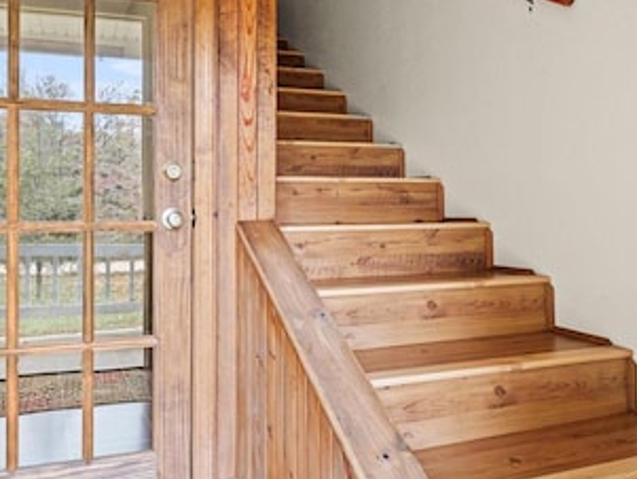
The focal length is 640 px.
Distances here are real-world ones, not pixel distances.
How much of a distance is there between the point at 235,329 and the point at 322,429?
1.98 ft

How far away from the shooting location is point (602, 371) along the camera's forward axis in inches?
78.3

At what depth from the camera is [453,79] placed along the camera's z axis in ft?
8.95

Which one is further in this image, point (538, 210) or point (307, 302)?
point (538, 210)

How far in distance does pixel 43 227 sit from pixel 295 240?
80cm

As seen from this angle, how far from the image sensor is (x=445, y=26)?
277 centimetres

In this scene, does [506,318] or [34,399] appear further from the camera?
[506,318]

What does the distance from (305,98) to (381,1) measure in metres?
0.61

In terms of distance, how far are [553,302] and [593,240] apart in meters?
0.27

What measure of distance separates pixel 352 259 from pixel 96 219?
87cm

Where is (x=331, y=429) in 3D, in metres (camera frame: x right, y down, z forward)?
(0.02, 0.42, 1.42)

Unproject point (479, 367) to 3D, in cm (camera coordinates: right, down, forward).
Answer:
(43, 35, 179)

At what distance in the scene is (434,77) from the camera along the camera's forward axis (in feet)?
9.29

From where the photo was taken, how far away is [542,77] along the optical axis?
91.6 inches

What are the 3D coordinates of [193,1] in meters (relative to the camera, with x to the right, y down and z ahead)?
(-0.39, -0.73, 1.91)

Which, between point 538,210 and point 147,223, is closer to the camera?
point 147,223

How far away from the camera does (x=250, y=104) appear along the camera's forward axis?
6.49 feet

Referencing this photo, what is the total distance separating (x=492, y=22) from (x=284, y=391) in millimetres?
1687

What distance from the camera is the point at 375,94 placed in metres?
3.24

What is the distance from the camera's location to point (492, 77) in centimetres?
254

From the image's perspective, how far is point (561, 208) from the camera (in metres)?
2.27
